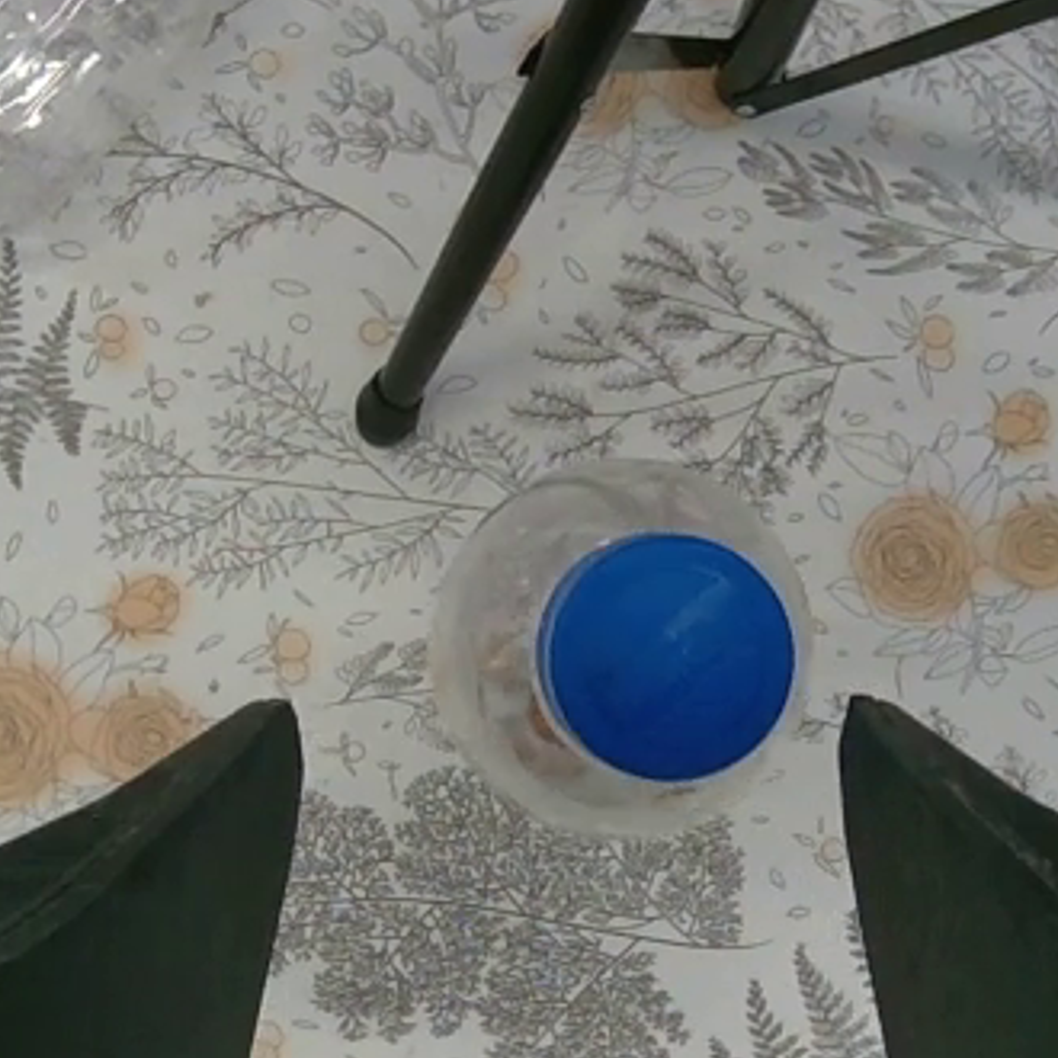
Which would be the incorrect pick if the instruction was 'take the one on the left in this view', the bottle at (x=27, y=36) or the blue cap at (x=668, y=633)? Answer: The blue cap.
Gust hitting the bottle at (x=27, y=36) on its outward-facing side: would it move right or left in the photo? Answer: Right.
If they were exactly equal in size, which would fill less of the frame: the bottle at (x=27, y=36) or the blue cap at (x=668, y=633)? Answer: The bottle.
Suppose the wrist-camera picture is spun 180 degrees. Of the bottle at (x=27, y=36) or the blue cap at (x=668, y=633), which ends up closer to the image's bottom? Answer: The bottle.
